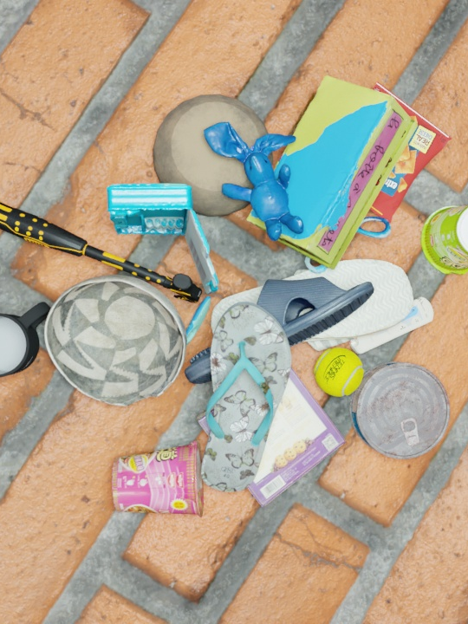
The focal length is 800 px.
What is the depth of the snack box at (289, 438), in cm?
106.8
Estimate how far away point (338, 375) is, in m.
1.038
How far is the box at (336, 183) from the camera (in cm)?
102.9
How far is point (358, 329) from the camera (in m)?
1.047
